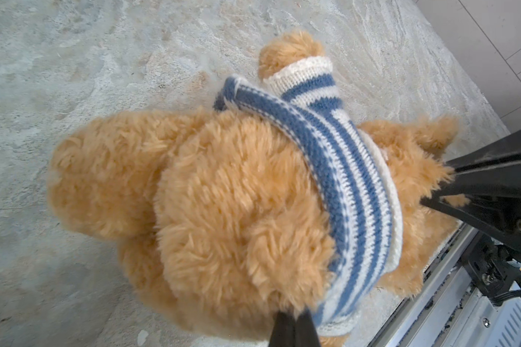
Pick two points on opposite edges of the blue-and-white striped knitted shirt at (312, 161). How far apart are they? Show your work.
Real size ~ 11.1 cm
Opposite edges: (273, 75), (371, 288)
Size in pixels = sqrt((371 - 273)**2 + (288 - 75)**2) = 234 px
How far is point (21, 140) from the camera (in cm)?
19.9
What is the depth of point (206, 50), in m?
0.298
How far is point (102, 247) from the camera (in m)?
0.194
